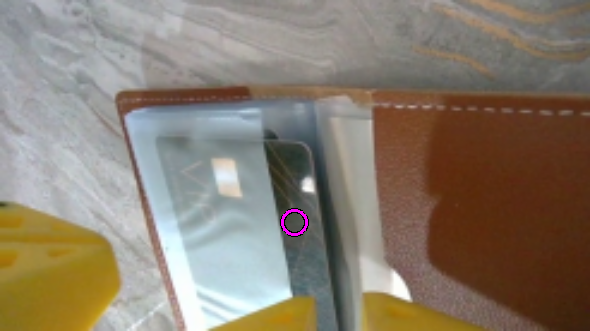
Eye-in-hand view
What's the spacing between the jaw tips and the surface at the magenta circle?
2.6 cm
